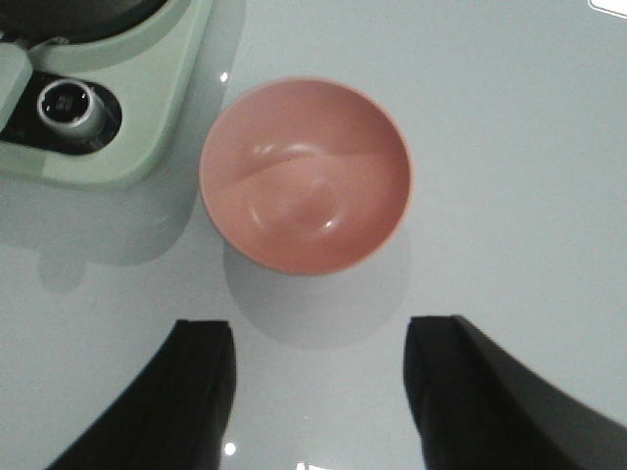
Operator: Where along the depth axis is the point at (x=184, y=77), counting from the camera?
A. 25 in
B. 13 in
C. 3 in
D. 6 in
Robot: B.
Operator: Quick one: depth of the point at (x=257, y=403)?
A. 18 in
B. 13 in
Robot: B.
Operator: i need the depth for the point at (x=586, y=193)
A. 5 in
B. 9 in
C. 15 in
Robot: C.
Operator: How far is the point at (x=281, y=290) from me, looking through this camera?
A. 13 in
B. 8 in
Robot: A.
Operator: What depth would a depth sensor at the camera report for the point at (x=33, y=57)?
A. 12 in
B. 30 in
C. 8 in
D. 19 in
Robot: A.
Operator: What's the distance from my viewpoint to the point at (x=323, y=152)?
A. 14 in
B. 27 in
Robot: A.
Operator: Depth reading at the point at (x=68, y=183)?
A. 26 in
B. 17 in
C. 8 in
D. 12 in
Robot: D.
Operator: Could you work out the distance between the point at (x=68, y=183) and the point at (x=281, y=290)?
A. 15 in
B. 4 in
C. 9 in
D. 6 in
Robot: D.
